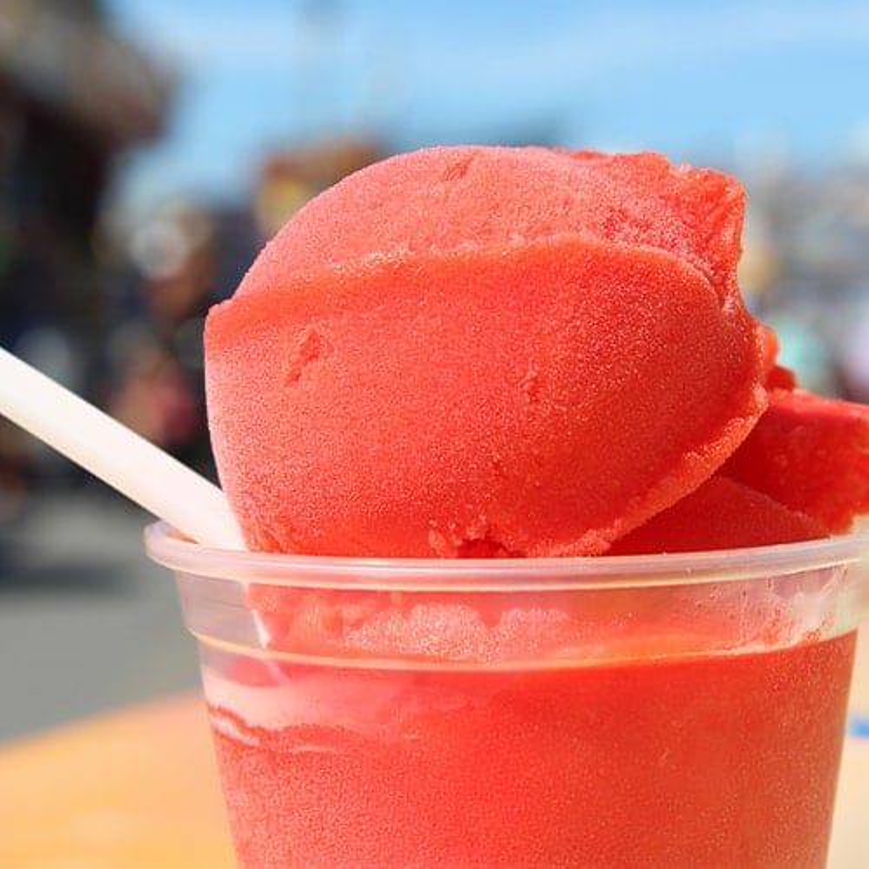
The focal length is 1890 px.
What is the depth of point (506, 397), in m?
0.212
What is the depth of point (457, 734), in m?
0.214
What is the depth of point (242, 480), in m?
0.228
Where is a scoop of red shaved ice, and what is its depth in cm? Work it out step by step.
Position in the image: (487, 357)
Edge pixels: (211, 424), (737, 294)
Size in pixels = sqrt((737 - 211)**2 + (424 - 294)**2) = 542 px
True size ~ 6.2 cm
Depth = focal length * true size / size in pixels = 1890 * 6.2 / 542 = 21.6 cm
